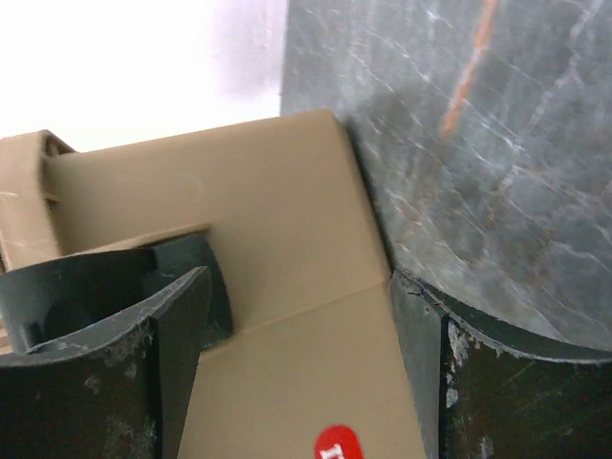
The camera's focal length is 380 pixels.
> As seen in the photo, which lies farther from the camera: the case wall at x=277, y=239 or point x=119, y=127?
Point x=119, y=127.
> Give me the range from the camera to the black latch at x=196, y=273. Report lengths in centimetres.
13.6 cm.
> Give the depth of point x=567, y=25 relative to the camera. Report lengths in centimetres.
8.8 cm.
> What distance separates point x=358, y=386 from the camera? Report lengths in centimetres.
20.4 cm.
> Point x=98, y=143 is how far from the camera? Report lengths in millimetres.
384 mm.
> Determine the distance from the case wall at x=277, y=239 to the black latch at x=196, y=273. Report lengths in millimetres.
65 mm.
